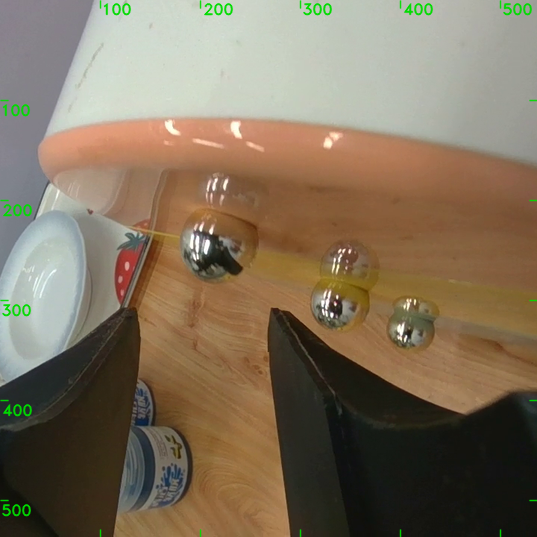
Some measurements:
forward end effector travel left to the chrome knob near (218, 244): 0.5 cm.
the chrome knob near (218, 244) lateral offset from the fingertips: Right: 0.5 cm.
